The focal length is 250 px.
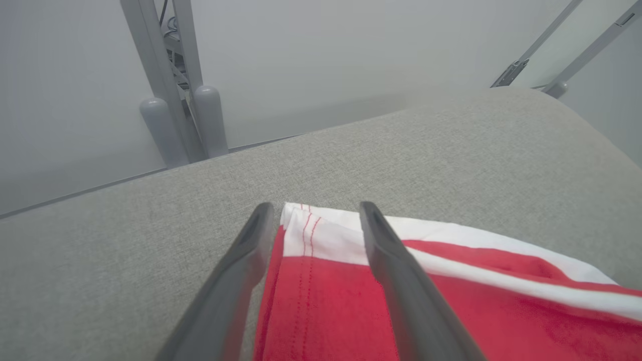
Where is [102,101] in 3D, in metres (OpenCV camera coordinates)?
(-0.294, -0.121, 0.320)

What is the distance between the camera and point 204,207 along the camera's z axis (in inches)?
6.00

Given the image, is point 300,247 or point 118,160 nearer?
point 300,247

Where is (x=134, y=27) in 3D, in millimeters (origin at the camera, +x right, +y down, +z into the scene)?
(-223, -195, 283)

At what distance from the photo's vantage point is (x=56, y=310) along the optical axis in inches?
4.15

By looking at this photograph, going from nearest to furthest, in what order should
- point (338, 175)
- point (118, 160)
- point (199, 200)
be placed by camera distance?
point (199, 200) < point (338, 175) < point (118, 160)

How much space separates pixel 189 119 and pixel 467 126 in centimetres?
40.8

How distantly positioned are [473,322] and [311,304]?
3.98 inches

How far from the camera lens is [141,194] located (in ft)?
0.495

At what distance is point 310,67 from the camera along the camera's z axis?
46.8 cm

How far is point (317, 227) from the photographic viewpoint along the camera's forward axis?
0.158 meters

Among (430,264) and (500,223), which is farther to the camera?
(500,223)

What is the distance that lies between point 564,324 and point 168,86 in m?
0.497

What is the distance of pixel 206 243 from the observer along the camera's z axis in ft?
0.454

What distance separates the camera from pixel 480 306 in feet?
0.500

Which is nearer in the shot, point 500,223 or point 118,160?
point 500,223

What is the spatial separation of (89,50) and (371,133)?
0.335 metres

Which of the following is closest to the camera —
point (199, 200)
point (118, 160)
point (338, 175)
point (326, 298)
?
point (326, 298)

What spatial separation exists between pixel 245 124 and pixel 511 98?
0.450m

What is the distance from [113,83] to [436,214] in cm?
41.5

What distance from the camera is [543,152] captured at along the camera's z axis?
0.975ft

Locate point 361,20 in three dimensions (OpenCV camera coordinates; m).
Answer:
(0.073, -0.302, 0.429)

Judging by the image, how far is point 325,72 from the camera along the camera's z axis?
496 millimetres
